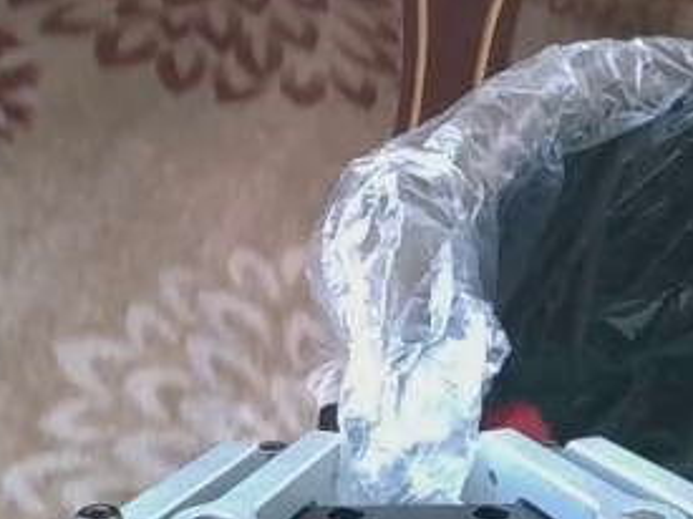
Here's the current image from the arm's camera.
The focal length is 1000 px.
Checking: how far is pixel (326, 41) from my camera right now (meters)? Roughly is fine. Approx. 0.97 meters
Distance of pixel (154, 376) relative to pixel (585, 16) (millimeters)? Approx. 357 millimeters
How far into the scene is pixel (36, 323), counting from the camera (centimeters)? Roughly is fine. Approx. 66 centimeters
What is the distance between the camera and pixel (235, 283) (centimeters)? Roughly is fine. Approx. 73 centimeters
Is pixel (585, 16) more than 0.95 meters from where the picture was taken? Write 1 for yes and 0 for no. 0
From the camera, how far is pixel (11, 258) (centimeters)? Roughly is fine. Approx. 69 centimeters
